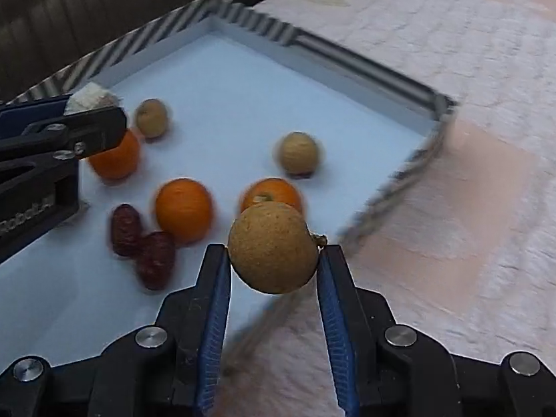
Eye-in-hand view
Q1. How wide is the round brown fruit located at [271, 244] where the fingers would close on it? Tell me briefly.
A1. Close to 2.3 centimeters.

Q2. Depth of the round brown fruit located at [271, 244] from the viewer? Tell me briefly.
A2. It's about 10.8 centimeters away.

